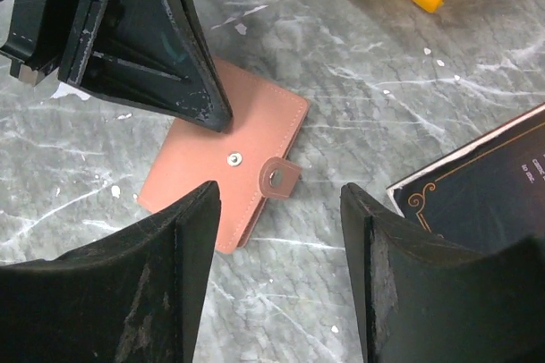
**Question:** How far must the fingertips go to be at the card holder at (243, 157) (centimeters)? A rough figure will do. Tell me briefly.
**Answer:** It's 7cm.

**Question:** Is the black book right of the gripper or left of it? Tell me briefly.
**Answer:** Hmm, right.

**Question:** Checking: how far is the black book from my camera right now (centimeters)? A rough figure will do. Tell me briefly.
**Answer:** Its depth is about 19cm.

